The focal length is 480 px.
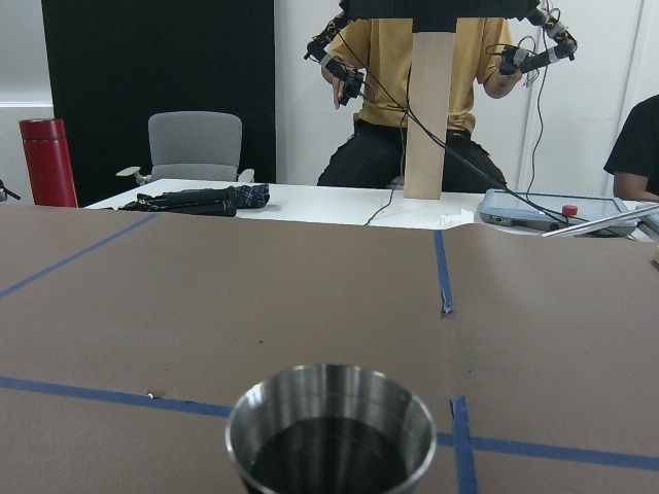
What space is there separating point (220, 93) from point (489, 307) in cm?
219.4

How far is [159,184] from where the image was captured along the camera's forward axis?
1.36 metres

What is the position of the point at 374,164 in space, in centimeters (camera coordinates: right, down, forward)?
(14.1, -27.3, 152.7)

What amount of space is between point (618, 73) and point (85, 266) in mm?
2523

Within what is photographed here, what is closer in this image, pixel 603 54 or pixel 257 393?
pixel 257 393

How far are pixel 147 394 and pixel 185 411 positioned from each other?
3.4cm

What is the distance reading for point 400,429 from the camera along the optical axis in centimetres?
12.2

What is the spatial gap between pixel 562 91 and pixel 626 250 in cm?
205.2

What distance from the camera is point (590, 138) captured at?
2.37m

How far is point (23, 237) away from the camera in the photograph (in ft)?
1.97

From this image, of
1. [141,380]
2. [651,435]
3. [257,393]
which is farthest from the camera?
[141,380]

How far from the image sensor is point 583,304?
433 mm

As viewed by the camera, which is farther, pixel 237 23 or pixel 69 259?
pixel 237 23

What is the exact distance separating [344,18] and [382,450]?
1254 mm

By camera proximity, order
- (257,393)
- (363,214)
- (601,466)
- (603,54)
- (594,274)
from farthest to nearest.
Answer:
1. (603,54)
2. (363,214)
3. (594,274)
4. (601,466)
5. (257,393)

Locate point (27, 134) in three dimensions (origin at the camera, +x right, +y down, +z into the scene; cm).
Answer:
(-48.0, -18.3, 75.6)

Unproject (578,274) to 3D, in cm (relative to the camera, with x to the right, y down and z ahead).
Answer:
(25.9, 2.6, 50.0)

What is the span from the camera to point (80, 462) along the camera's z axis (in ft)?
0.83

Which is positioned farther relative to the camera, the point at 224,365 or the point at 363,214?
the point at 363,214

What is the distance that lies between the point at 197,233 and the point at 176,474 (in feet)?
1.35

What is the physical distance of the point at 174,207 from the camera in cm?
98.7

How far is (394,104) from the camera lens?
1.60m

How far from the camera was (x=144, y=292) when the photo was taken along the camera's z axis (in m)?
0.45
